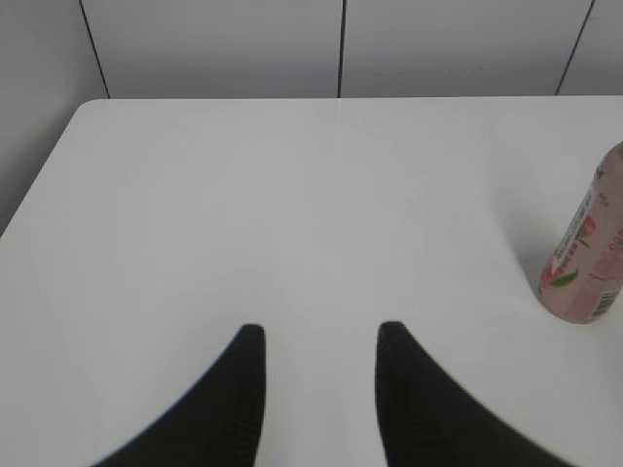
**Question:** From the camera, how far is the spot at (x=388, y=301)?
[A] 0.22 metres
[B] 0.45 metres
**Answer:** B

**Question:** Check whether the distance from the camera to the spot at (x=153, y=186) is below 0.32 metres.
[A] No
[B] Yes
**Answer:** A

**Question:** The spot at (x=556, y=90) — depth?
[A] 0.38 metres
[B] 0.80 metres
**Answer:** B

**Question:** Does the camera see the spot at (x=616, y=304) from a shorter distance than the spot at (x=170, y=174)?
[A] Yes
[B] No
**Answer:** A

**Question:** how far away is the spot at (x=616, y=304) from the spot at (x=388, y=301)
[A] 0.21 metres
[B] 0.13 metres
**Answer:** A

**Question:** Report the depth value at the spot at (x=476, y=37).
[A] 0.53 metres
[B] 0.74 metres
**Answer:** B

